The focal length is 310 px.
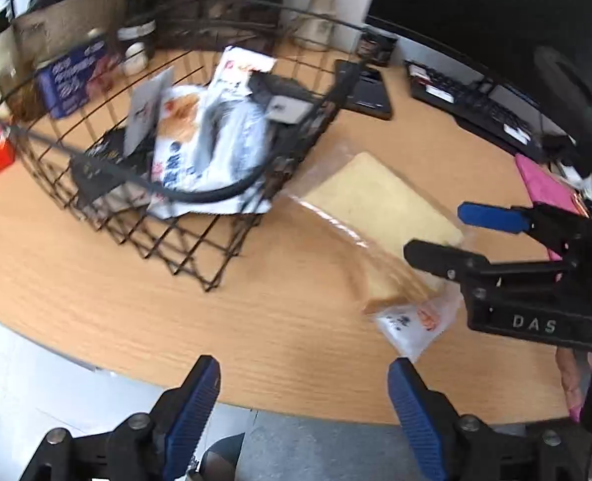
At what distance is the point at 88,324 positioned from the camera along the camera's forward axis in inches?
6.49

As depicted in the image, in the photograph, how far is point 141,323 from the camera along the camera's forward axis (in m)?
0.174

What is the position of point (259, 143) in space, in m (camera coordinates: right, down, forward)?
(-0.025, -0.067, 0.200)

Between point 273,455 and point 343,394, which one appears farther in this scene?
point 273,455

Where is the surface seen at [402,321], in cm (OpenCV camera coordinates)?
(7.7, 5.7, 20.5)

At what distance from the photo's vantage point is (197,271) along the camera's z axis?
202mm

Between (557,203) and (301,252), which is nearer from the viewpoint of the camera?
(301,252)

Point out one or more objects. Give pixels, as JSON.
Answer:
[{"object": "blue tin", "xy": [73, 76]}, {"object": "monitor", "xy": [504, 8]}]

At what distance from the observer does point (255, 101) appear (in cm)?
21.5

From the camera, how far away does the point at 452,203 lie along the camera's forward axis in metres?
0.297

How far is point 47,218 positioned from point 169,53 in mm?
330

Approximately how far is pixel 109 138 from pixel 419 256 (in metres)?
0.269

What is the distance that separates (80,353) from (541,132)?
2.822 feet

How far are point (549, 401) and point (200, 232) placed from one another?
358mm

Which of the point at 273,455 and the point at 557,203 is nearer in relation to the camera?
the point at 273,455

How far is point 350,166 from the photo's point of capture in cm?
23.1

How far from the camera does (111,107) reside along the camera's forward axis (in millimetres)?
293

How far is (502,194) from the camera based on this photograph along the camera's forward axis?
13.37 inches
